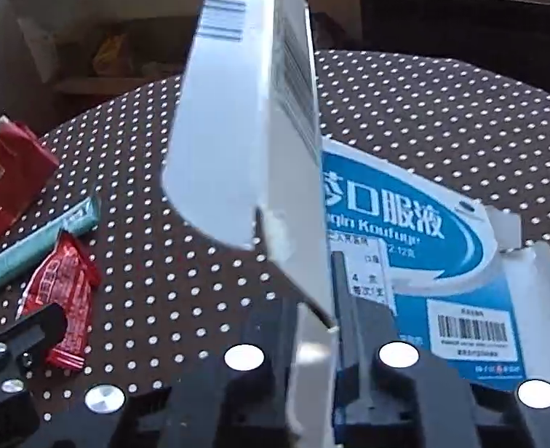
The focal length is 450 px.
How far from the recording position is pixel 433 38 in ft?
2.030

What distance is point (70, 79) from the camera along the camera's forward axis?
1197mm

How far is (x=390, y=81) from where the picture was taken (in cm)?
30.0

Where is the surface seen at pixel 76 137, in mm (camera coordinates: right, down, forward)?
(-154, -62, 318)

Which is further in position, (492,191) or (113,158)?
(113,158)

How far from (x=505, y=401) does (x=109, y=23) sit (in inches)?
57.58

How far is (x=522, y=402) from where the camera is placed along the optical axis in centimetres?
6.4

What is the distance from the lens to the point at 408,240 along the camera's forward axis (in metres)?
0.146

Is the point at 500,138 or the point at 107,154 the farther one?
the point at 107,154

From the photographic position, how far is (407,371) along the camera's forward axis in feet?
0.250

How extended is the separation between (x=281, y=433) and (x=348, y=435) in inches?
0.46

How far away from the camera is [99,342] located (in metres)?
0.201

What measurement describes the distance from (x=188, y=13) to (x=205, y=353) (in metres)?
1.213

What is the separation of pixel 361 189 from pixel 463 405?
0.092 m

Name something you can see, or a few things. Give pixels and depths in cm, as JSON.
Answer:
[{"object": "dark cabinet", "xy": [527, 4], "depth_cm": 52.2}]

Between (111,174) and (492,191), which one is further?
(111,174)

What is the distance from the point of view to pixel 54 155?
0.306 meters

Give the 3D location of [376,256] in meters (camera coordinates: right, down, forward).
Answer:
(0.031, 0.011, 0.138)
